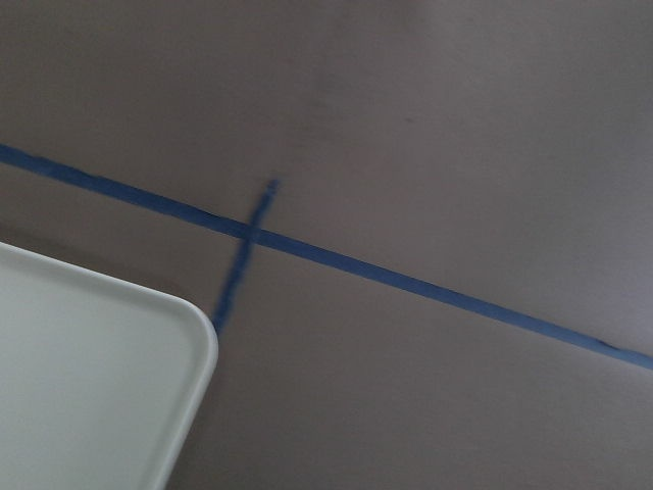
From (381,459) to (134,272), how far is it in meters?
0.199

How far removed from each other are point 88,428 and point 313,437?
0.133 meters

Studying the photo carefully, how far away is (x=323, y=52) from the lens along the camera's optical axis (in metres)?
0.318

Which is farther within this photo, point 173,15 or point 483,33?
point 483,33

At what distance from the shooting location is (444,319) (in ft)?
1.091

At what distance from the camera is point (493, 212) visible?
1.138ft

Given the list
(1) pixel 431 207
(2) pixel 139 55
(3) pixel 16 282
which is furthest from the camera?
(1) pixel 431 207

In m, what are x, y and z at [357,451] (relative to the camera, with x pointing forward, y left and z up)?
(0.311, -0.020, -0.134)

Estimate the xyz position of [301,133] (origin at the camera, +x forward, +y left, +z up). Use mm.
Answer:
(311, 17, 75)

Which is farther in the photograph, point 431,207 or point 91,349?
point 431,207

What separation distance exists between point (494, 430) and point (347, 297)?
5.76 inches

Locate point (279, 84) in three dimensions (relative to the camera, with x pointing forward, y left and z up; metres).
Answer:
(0.309, 0.031, 0.106)

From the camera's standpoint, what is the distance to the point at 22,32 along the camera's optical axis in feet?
0.888

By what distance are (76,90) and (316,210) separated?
159 millimetres

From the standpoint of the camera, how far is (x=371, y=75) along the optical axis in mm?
326

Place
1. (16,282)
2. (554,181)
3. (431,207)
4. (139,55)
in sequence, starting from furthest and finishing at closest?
(554,181) → (431,207) → (139,55) → (16,282)

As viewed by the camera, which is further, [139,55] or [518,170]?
[518,170]

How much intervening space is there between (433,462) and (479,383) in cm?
6.3

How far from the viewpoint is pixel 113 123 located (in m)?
0.281

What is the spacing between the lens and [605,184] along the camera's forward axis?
0.375 metres

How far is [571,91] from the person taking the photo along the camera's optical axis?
37.1 centimetres

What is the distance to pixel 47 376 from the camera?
26.3 centimetres

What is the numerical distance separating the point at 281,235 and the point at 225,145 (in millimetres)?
66
